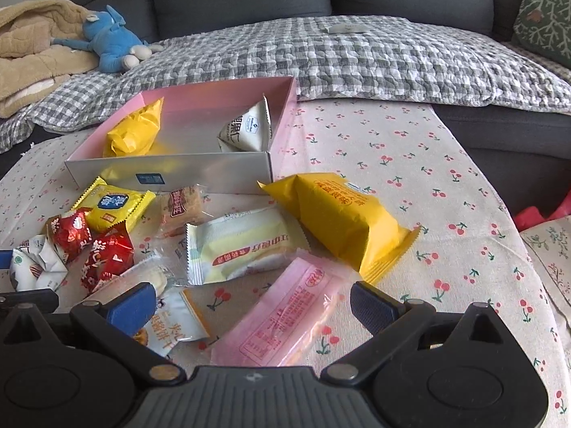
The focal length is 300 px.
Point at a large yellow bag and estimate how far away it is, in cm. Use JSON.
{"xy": [340, 219], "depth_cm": 18.2}
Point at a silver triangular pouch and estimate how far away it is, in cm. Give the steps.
Position in the image: (247, 130)
Opposite edges: (227, 126), (270, 124)
Span in pixels = √((270 − 227)² + (126 − 124)²) = 43 px
Physical span ≈ 4.0 cm
Depth = focal length × physical span / span in pixels = 300 × 4.0 / 43 = 27.9 cm
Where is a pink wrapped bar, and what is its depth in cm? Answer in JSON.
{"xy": [288, 316], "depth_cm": 15.3}
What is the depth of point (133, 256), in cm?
24.1
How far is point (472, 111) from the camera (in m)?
0.357
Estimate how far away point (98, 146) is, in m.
0.364
